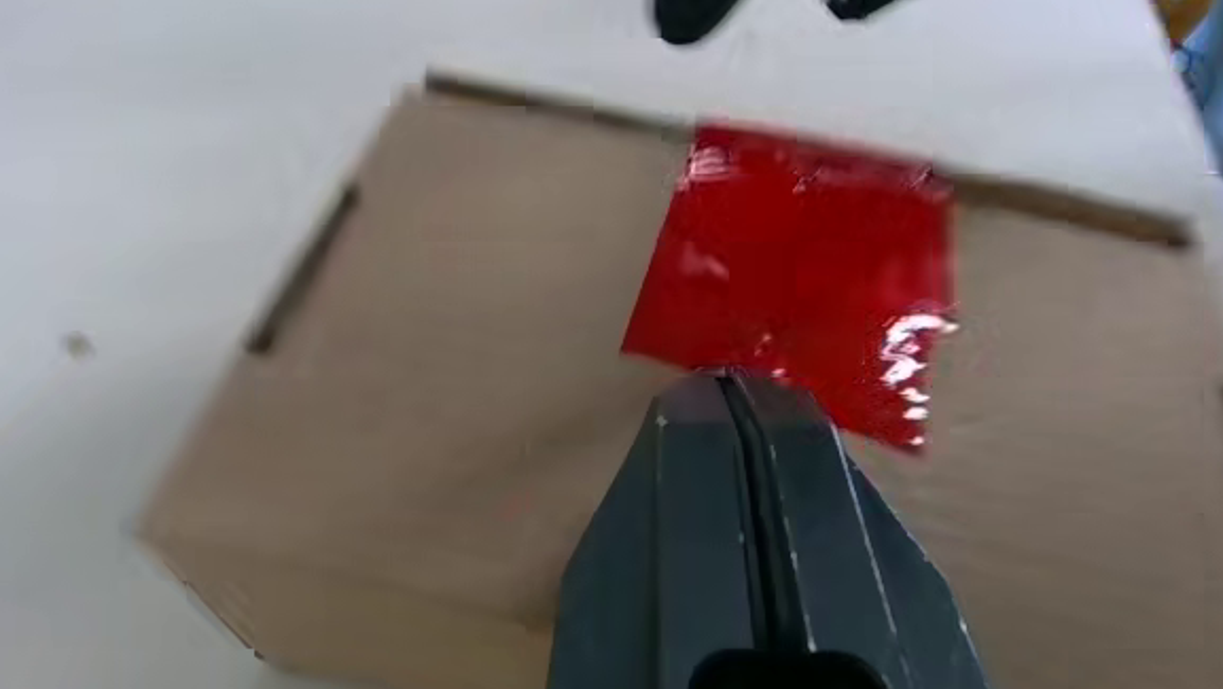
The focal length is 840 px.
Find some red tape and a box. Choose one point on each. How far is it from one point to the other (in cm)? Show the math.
Red tape: pixel (800, 270), depth: about 12.2 cm
Box: pixel (473, 410), depth: about 10.5 cm
Offset in the image plane: about 4.8 cm
Depth offset = 12.2 - 10.5 = 1.7 cm
Distance = sqrt(offset in the image plane^2 + depth offset^2) = sqrt(4.8^2 + 1.7^2) = 5.1 cm
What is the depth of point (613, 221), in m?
0.12
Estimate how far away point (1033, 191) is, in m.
0.13
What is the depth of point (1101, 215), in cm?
13.3
